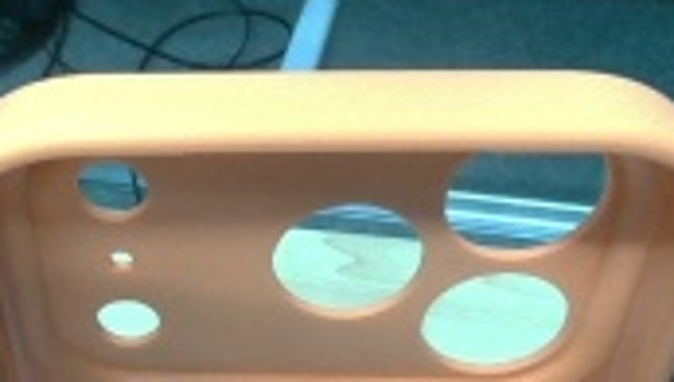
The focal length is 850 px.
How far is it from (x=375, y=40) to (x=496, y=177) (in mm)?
417

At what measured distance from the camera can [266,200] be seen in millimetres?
81

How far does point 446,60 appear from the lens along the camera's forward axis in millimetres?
1636

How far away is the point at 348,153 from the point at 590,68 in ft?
5.328

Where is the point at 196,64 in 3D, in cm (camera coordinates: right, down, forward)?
(-27.6, -24.8, 163.3)

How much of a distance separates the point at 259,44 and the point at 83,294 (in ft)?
5.348

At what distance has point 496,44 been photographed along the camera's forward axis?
5.498 ft

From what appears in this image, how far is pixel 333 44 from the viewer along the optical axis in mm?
1680

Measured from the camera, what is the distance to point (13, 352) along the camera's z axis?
8.5 cm

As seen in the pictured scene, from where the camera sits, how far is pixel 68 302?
0.086m

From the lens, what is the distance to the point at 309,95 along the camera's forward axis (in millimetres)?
76

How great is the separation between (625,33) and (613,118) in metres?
1.731

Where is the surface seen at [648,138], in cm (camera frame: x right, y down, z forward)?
(2.6, -0.5, 7.5)

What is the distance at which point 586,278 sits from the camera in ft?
0.293

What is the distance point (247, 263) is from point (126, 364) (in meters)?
0.019

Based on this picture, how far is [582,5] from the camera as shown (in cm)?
176.5

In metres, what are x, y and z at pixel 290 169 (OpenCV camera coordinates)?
(-0.005, -0.002, 0.079)
